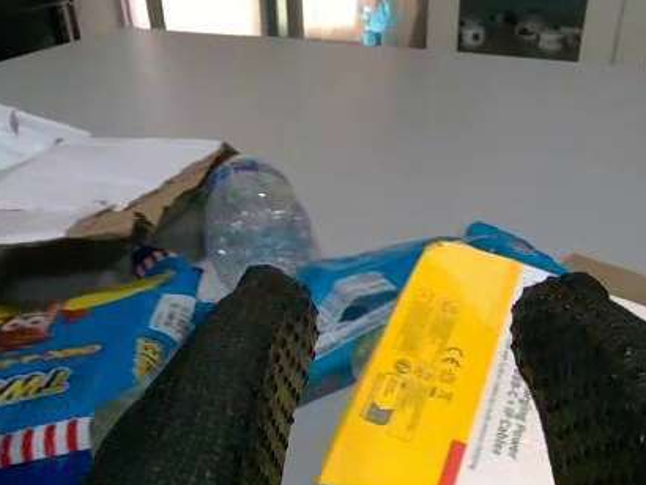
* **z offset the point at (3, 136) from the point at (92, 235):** 232mm
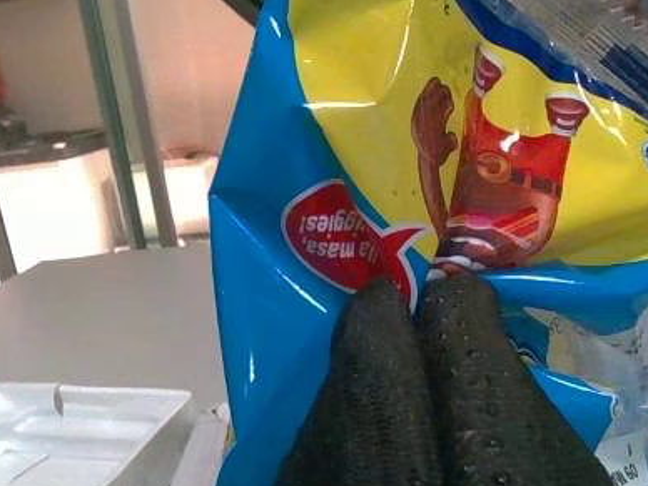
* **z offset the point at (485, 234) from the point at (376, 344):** 34mm
